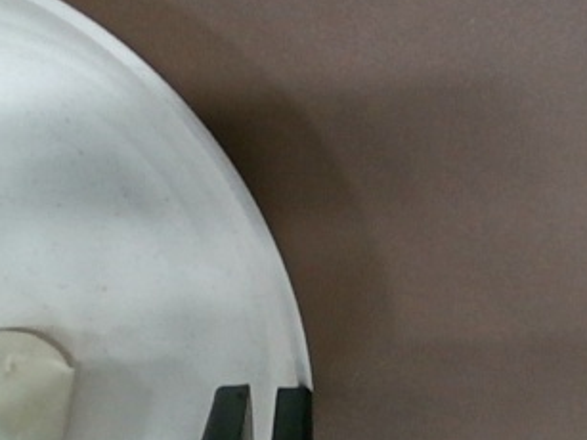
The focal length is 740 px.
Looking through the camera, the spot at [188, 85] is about 18 centimetres away.
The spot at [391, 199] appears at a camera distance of 17 centimetres.
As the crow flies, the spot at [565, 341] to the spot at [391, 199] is 5 centimetres.
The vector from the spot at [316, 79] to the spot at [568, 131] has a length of 6 centimetres.
